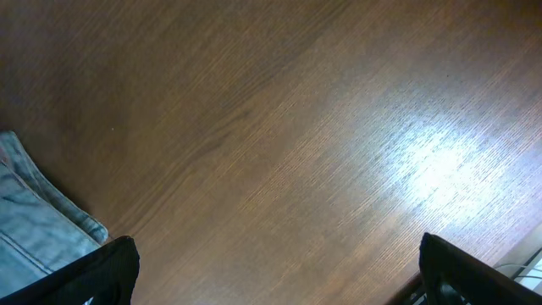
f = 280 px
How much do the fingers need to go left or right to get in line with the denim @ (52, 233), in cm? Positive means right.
-27.1

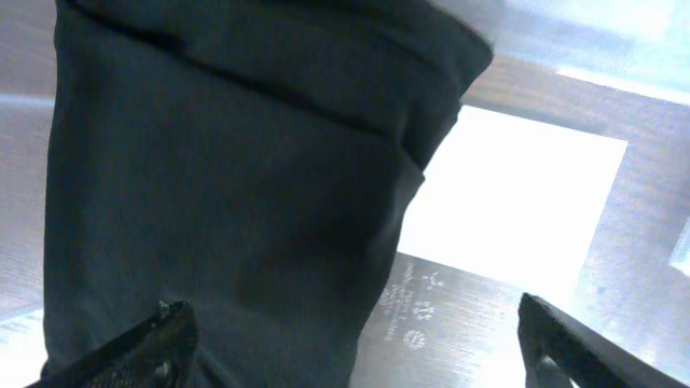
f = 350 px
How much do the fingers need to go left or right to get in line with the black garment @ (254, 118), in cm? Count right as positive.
-3.8

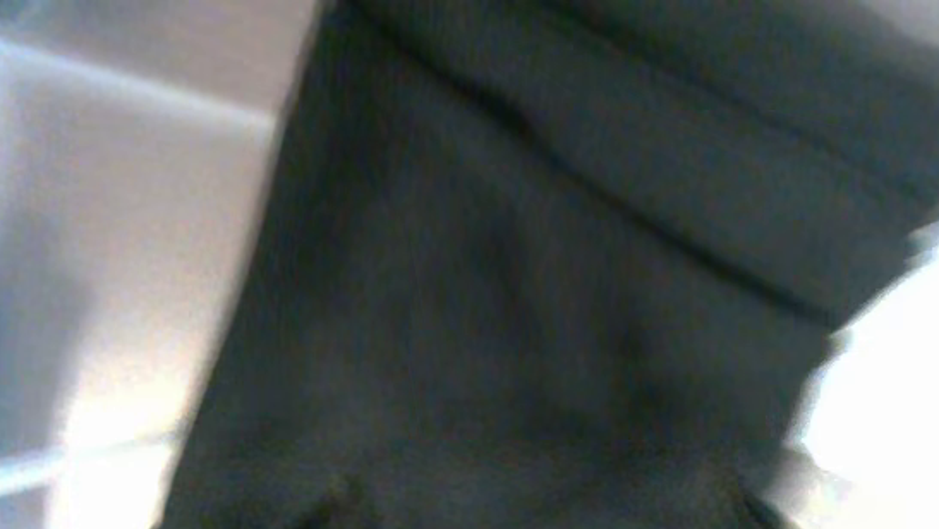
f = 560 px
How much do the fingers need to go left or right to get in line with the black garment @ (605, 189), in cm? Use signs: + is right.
2.5

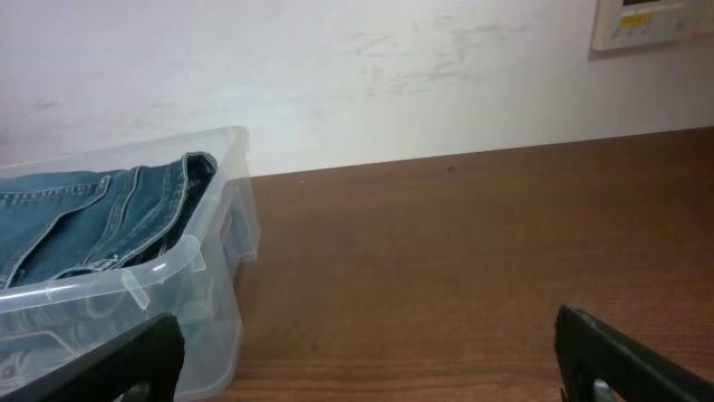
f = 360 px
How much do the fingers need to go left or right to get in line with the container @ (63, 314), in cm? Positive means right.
-17.6

